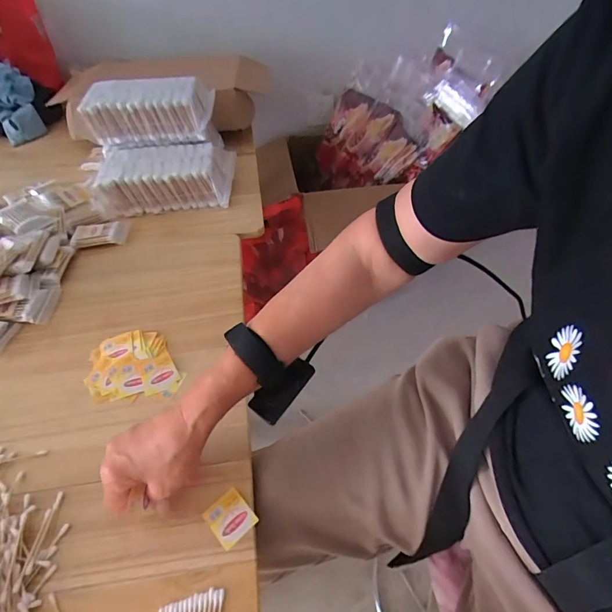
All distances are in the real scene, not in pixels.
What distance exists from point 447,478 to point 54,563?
1.255ft

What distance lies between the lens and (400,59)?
112.6 cm

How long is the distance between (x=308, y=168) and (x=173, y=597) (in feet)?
3.749

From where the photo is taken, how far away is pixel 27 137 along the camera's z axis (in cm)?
92.2

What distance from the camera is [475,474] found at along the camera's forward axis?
35.8 centimetres

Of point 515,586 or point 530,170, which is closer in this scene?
point 530,170

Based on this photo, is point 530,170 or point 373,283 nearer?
point 530,170

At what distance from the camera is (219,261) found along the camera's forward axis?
62.5cm

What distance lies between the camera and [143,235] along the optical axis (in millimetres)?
681

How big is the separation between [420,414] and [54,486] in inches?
15.46

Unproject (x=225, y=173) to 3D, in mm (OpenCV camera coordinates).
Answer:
(-151, -247, 740)

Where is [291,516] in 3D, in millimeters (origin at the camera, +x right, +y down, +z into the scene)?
(-14, 213, 399)

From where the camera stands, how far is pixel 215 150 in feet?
2.435

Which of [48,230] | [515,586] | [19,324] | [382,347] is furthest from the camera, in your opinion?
[382,347]

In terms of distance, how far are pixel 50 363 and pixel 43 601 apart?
10.67 inches

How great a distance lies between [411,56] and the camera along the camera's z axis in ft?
3.647

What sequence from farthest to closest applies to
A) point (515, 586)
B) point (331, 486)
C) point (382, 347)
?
point (382, 347) > point (331, 486) > point (515, 586)

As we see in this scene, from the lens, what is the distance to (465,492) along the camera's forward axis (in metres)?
0.370

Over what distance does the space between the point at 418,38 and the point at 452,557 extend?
124.2cm

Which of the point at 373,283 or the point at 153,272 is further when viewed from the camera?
the point at 153,272

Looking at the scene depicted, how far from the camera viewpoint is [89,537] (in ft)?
1.267

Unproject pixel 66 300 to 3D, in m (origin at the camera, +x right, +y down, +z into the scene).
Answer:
(-0.355, -0.008, 0.586)

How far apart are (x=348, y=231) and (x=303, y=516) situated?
0.940 feet
